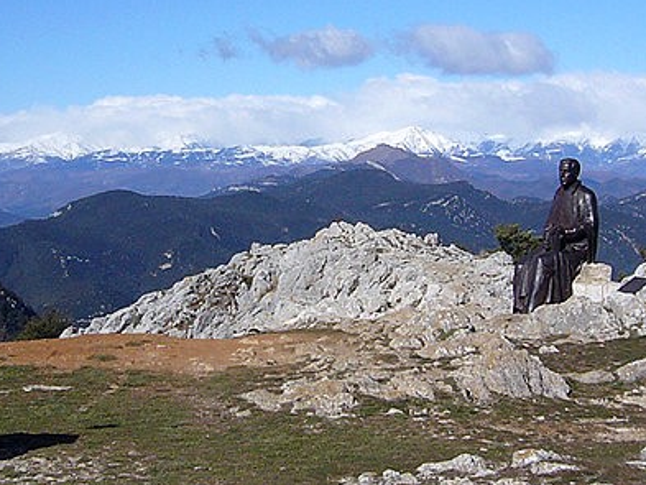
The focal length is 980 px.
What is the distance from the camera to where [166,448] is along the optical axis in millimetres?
20205

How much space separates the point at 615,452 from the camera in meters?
18.9

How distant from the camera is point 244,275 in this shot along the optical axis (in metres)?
56.1

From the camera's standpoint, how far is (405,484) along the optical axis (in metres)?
16.8

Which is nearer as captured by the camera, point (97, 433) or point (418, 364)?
point (97, 433)

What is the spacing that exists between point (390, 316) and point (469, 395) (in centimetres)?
1444

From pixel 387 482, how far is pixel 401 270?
31.3 meters

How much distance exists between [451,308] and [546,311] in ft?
18.0

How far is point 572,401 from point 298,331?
593 inches

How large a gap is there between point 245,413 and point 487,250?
47.0 m

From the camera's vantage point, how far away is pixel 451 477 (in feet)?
55.4

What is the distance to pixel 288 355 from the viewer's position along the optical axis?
30.9 metres

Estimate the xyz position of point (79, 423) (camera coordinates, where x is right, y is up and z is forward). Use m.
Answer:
(-5.65, -4.20, 22.48)

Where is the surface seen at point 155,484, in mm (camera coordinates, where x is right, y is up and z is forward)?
(-2997, -4314, 17402)

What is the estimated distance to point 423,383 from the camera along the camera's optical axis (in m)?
24.3

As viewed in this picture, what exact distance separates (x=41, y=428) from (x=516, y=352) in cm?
1189

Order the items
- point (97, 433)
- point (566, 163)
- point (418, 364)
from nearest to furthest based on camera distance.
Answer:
1. point (97, 433)
2. point (418, 364)
3. point (566, 163)

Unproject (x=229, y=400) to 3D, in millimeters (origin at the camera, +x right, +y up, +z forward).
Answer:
(-2393, -4016, 24855)

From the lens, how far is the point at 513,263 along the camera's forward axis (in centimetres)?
4903

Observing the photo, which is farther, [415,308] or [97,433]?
[415,308]

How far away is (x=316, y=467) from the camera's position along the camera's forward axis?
18.4m

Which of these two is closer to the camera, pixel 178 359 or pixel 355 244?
pixel 178 359

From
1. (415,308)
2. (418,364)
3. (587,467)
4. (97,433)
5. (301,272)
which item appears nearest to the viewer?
(587,467)
